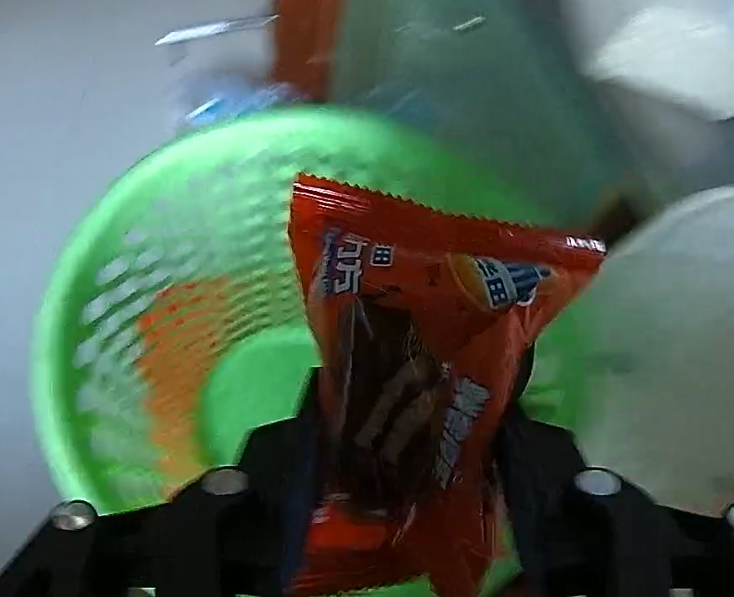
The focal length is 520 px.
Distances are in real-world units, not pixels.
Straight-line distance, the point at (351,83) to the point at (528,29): 0.70 m.
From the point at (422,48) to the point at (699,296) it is 0.47 m.
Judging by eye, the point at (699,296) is 0.21 m from the camera.
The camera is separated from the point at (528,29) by 0.33 m.
